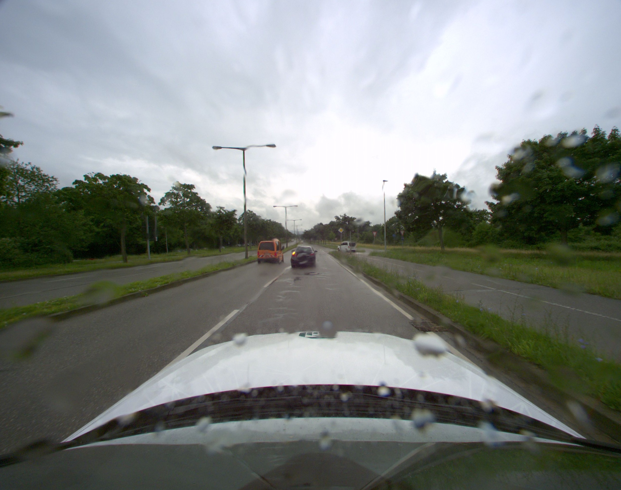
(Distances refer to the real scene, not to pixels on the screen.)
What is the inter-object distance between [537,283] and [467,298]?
12.7 feet

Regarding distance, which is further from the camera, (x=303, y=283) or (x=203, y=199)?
(x=203, y=199)

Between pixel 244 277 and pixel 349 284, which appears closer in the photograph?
pixel 349 284

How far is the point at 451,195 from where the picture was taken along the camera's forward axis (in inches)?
1154

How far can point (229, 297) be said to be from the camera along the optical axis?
22.1 feet

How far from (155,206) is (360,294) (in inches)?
994

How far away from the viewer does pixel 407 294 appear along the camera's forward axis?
629 cm

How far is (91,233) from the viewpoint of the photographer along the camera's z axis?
38.2 meters

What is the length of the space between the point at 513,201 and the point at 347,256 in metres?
17.9

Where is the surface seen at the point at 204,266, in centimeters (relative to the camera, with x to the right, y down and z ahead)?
(-632, 131, 1328)

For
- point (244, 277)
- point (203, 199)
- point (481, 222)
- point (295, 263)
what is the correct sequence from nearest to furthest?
point (244, 277), point (295, 263), point (203, 199), point (481, 222)

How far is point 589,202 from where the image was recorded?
65.4 ft

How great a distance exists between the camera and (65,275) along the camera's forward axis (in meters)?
16.0

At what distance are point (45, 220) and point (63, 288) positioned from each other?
80.5 ft

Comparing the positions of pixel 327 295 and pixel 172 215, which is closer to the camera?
pixel 327 295

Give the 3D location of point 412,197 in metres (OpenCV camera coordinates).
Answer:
(13.31, -6.15, 31.73)

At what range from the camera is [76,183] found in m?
21.3

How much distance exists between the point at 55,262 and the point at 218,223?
81.2ft

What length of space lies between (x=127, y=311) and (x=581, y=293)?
10.7 metres

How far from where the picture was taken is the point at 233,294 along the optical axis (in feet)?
23.4

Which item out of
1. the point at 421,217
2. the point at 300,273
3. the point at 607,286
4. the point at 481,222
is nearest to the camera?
the point at 607,286

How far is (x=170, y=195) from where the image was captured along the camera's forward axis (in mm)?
33199

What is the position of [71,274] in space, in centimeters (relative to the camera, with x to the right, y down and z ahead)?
(-1732, 219, 1657)
